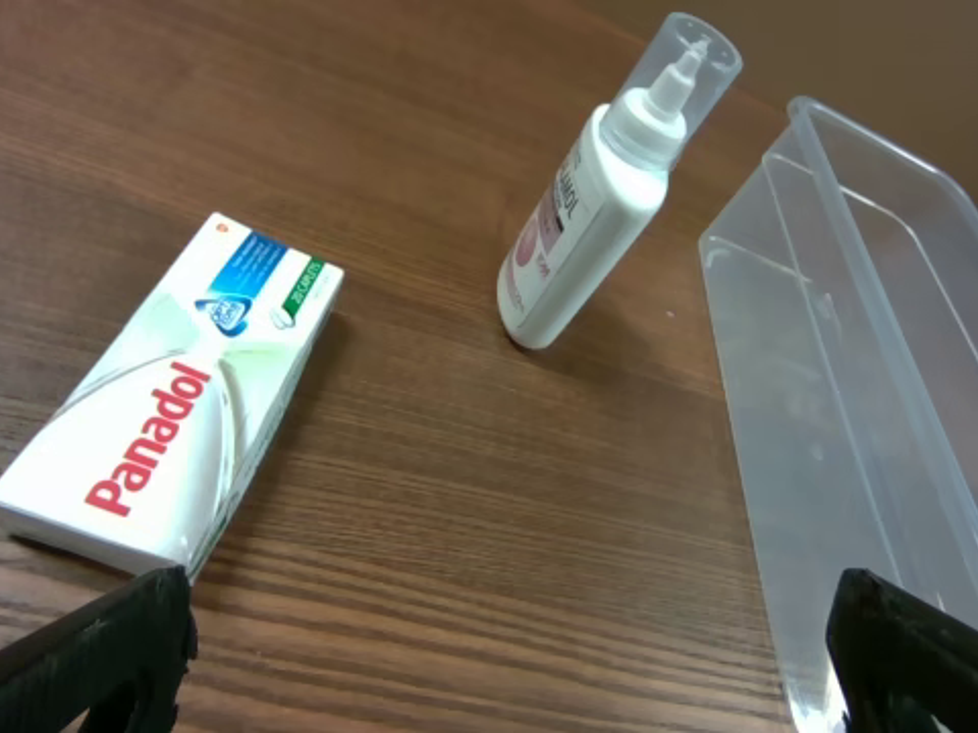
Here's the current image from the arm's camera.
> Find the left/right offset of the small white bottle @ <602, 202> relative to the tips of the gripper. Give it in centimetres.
right 3
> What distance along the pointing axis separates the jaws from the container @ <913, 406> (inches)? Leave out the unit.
5
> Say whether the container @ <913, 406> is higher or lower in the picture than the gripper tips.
higher
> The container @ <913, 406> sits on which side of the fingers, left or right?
right
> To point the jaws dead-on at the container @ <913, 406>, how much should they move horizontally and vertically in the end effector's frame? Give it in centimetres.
right 14 / down 4
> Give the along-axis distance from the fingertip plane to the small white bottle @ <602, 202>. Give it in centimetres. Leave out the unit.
17
